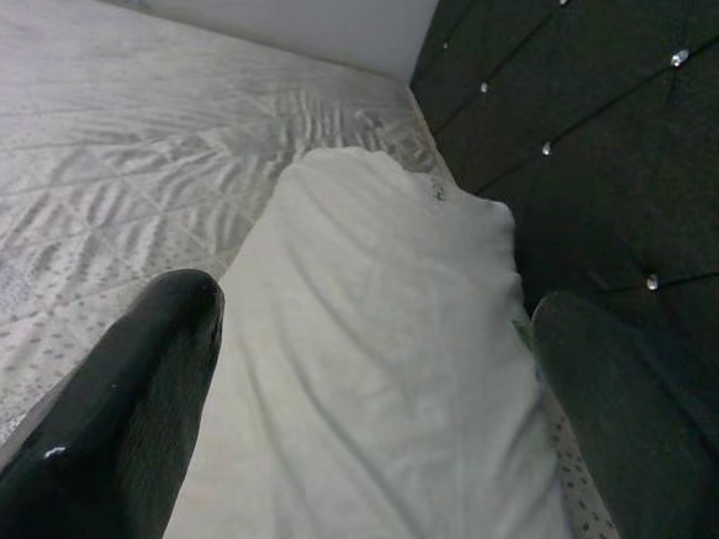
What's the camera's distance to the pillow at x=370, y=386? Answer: Looks like 34.8cm.
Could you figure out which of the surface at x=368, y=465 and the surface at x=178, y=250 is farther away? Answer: The surface at x=178, y=250.
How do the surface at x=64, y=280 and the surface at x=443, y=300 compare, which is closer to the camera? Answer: The surface at x=443, y=300 is closer.
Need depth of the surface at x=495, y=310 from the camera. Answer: It's roughly 45.9cm from the lens.
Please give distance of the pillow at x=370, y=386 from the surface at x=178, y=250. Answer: They're about 37.2cm apart.
